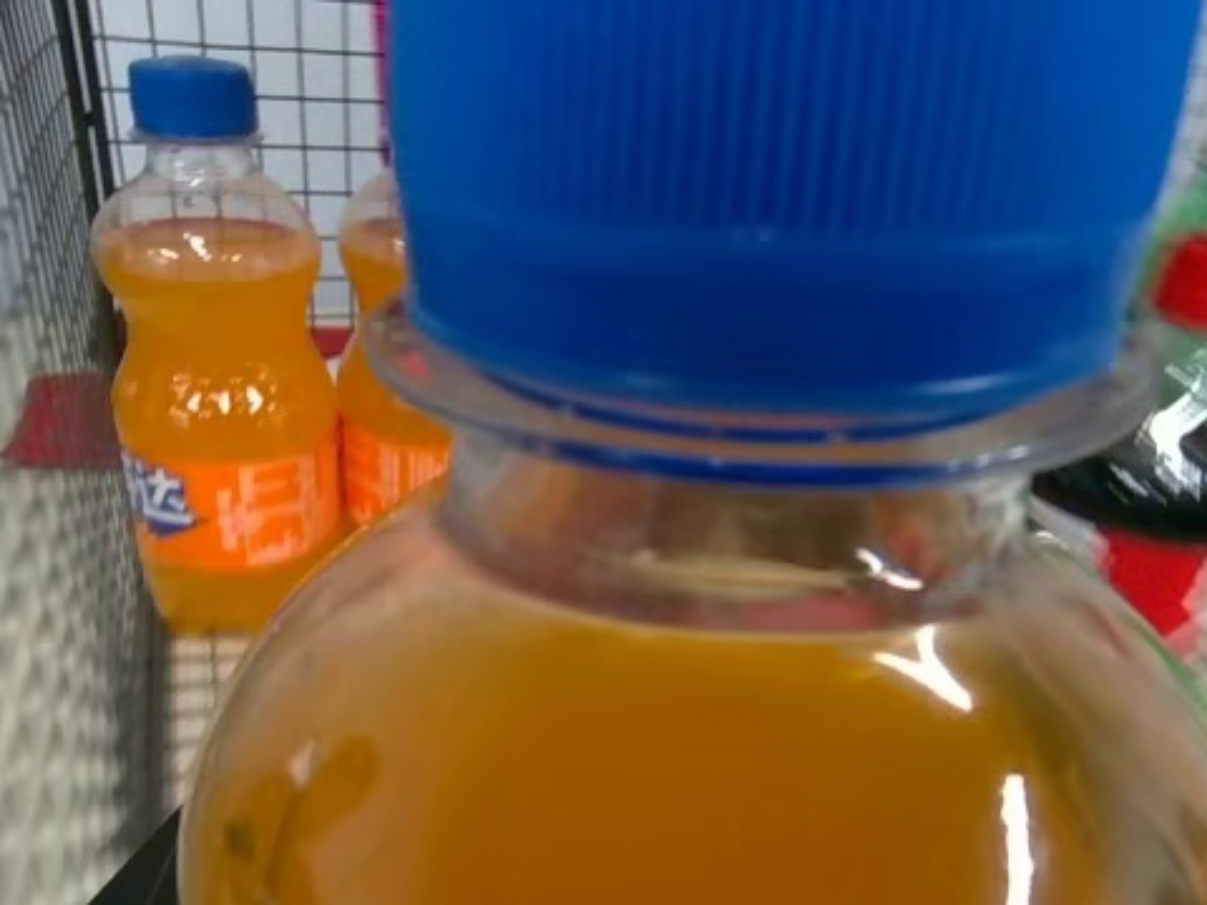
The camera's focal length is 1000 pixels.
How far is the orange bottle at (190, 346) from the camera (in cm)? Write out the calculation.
Real size: about 4.8 cm
Edges: (127, 355), (307, 331)
Apparent size = sqrt((307 - 127)^2 + (355 - 331)^2) = 182 px
Depth = focal length * real size / apparent size = 1000 * 4.8 / 182 = 26.4 cm
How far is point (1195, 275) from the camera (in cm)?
20.9
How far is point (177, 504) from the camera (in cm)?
27.5
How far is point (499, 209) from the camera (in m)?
0.057
